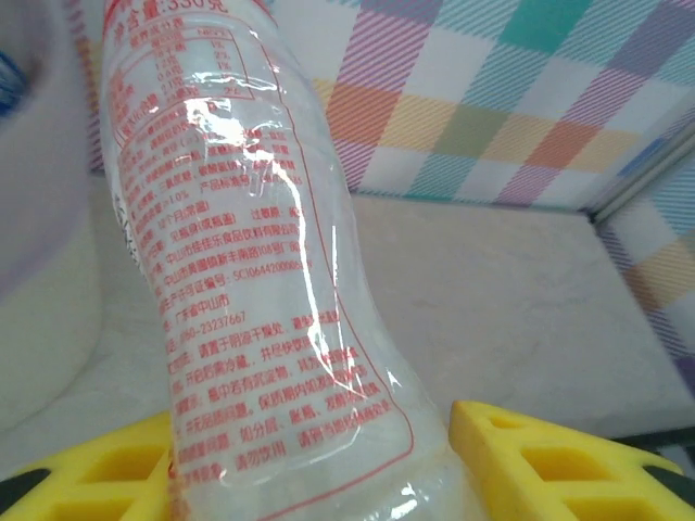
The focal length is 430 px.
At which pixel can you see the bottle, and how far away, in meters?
(250,271), 0.070 meters

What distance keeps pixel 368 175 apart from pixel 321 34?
0.23 meters

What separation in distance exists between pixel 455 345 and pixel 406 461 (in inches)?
20.20

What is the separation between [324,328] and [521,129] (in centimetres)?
65.4

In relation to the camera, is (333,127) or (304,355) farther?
(333,127)

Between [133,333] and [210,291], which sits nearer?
[210,291]

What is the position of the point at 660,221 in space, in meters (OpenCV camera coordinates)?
(0.566, -0.071, 0.748)

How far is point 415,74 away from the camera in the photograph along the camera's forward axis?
520 millimetres

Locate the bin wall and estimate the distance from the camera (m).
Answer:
(43,217), 0.221 m

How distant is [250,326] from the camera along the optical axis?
6.6 cm

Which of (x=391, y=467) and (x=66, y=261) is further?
(x=66, y=261)

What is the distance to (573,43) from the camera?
20.55 inches

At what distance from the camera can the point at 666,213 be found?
74.0cm

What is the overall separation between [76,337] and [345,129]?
15.66 inches

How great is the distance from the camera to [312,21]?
1.455 feet

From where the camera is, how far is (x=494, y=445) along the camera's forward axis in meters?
0.07

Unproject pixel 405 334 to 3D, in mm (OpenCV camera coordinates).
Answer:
(81, 92, 537)

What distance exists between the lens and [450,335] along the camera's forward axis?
0.56m

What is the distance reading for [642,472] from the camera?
0.06 m
